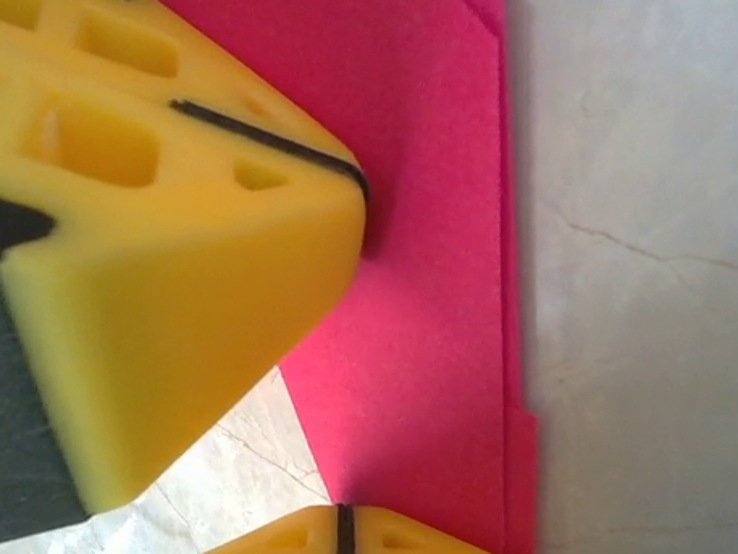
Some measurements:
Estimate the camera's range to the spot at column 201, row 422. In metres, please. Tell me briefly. Looking through the camera, the spot at column 201, row 422 is about 0.063 metres away.
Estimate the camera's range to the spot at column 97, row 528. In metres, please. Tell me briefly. Looking through the camera, the spot at column 97, row 528 is about 0.163 metres away.
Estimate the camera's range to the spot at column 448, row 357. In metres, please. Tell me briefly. Looking through the camera, the spot at column 448, row 357 is about 0.074 metres away.
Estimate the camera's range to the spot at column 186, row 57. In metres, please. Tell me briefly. Looking through the camera, the spot at column 186, row 57 is about 0.070 metres away.
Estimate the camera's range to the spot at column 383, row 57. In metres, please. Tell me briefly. Looking through the camera, the spot at column 383, row 57 is about 0.068 metres away.
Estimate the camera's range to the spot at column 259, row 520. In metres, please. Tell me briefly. Looking through the camera, the spot at column 259, row 520 is about 0.112 metres away.
